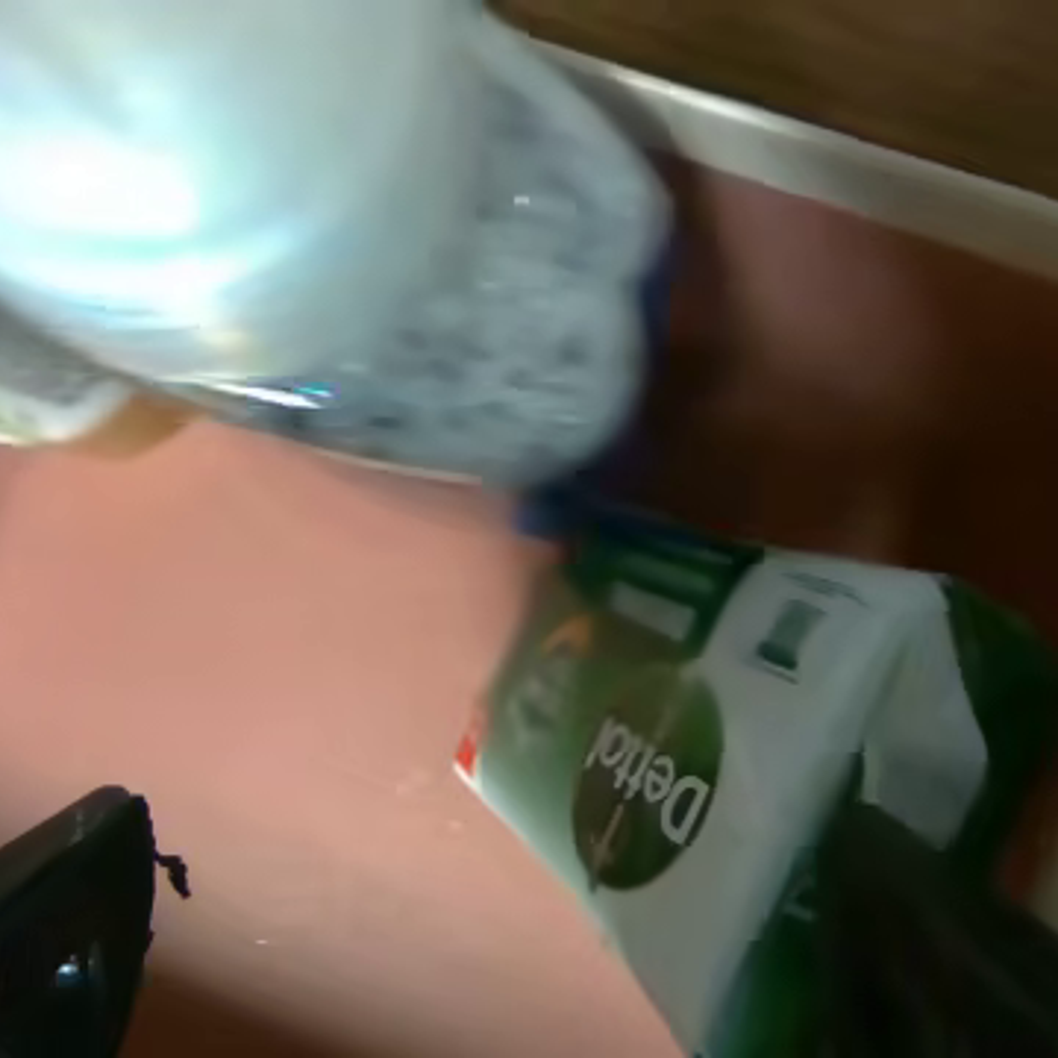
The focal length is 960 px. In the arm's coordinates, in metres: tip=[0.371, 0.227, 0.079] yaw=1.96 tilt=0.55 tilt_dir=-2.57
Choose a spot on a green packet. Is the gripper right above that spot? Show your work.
Green packet: at (721, 780)
Spot straight below the gripper: (526, 756)
Error right in the image ≈ 0.025 m
Error up in the image ≈ 0.009 m (measured in the arm's xy plane; from this camera angle, the point appears below the landing spot)
Image right, in the arm's axes = (cos(yaw), sin(yaw)) = (cos(1.96), sin(1.96)) = (-0.379, 0.925)
Image up, in the arm's axes = (-sin(yaw), cos(yaw)) = (-0.925, -0.379)
Move = error right * image right + error up * image up = 0.025 * (-0.379, 0.925) + 0.009 * (-0.925, -0.379) = (-0.018, 0.020) m
Goal = tip + move = (0.371, 0.227) + (-0.018, 0.020) = (0.353, 0.247) m
Length of the move = sqrt((-0.018)^2 + 0.020^2) = 0.027 m
Lined up (within 0.02 m)? 0.027 >= 0.02, so no
